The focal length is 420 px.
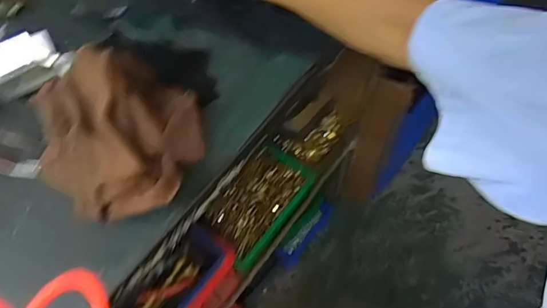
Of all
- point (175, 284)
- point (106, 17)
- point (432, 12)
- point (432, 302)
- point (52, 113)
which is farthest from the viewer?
point (432, 302)

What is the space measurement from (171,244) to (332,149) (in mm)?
532

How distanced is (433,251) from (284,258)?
1.430 ft

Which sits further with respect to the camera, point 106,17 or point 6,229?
point 106,17

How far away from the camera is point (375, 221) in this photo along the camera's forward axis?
123.1cm

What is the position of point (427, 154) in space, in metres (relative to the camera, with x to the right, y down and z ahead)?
(0.144, 0.001, 0.392)

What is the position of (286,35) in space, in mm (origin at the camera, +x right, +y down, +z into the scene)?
(20, -180, 640)

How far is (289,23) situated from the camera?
61.5 cm

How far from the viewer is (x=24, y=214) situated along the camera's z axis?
47.4 cm

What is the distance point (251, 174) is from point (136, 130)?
0.446 m

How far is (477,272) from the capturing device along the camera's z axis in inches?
46.32

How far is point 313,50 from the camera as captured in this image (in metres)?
0.645

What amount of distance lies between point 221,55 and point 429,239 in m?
0.907

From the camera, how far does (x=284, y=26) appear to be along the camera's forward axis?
2.046ft

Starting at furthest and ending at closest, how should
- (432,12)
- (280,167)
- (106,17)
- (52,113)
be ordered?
(280,167), (106,17), (52,113), (432,12)

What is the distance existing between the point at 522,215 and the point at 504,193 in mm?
22

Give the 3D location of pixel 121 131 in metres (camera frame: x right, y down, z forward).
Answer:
(-0.160, -0.023, 0.443)

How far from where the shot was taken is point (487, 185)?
0.360 meters

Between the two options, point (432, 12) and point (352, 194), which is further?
point (352, 194)

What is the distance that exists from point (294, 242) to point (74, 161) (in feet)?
2.659

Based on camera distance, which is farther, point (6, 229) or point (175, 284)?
point (175, 284)

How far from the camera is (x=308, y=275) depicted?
113.2 cm

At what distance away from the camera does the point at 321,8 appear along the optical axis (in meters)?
0.473
